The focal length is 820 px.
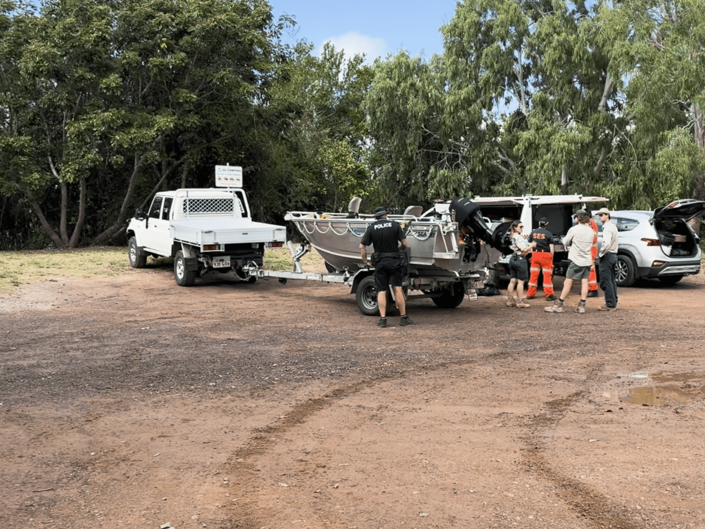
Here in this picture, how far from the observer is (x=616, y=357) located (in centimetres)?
882

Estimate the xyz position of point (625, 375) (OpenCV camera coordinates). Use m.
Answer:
(2.68, 1.08, 7.90)

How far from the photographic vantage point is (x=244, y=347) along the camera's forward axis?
31.6 feet

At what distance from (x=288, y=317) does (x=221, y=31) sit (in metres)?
16.4

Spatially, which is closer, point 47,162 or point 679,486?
point 679,486

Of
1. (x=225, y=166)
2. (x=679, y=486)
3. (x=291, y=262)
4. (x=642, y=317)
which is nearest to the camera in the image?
(x=679, y=486)

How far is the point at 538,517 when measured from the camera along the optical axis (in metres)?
4.20

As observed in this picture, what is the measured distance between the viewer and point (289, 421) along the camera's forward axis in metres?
6.29

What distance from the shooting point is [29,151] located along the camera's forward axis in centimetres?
2670

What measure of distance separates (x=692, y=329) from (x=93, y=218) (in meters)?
26.2

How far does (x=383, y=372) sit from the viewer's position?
8.15m

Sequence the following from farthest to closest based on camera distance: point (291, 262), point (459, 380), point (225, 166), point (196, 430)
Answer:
point (225, 166) > point (291, 262) > point (459, 380) > point (196, 430)

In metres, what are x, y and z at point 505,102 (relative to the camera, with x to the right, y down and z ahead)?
(5.71, -6.05, 30.37)

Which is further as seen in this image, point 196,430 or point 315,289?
point 315,289

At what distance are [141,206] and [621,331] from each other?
78.2 feet

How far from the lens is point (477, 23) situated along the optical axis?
29.8 meters

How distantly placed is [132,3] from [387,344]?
20.8 m

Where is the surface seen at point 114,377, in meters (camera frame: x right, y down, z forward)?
(-2.27, 1.08, 7.96)

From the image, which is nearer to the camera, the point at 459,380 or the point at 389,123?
the point at 459,380

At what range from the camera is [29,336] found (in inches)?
409

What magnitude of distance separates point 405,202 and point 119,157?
1202cm

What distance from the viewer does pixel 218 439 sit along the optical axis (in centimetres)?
580

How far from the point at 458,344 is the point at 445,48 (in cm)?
2289
